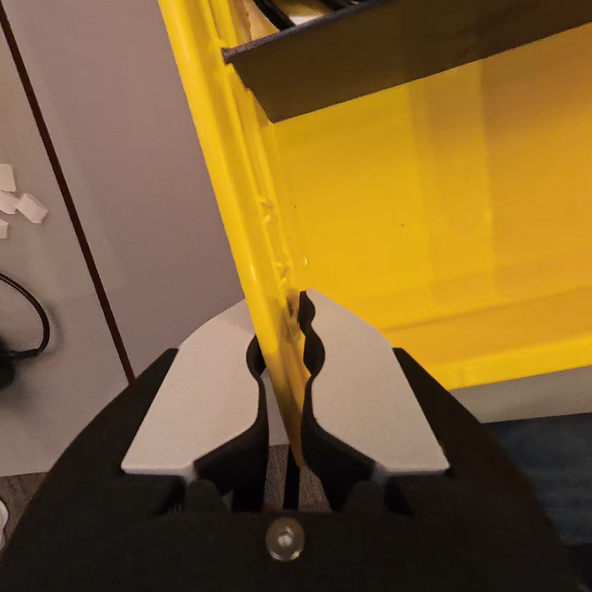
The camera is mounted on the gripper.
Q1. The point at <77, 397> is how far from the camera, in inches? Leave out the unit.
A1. 9.1

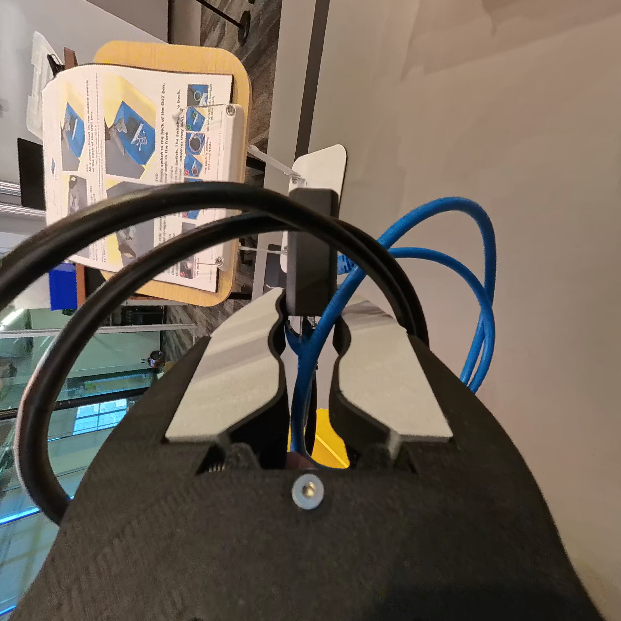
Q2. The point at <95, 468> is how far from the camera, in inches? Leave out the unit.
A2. 2.2

